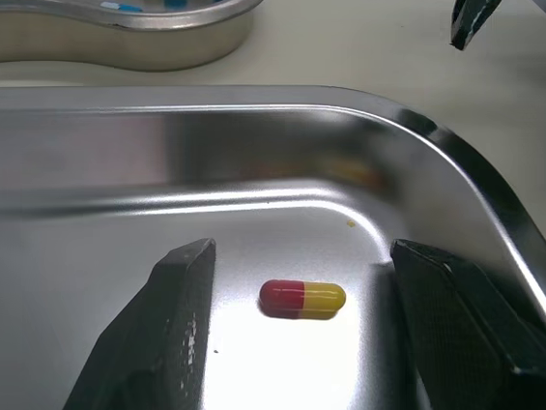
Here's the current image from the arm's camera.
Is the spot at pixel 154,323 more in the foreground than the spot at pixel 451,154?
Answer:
yes
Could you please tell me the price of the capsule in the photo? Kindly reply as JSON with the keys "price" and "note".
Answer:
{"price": null, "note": "The price can't be told from the photo."}
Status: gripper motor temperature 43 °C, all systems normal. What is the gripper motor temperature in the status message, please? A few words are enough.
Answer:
43 °C
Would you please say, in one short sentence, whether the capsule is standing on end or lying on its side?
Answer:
The capsule is lying on its side.
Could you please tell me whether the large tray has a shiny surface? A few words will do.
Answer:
Yes, it's shiny.
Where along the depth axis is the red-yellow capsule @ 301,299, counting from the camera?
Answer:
approx. 94 mm
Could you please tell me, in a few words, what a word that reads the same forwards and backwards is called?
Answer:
A palindrome
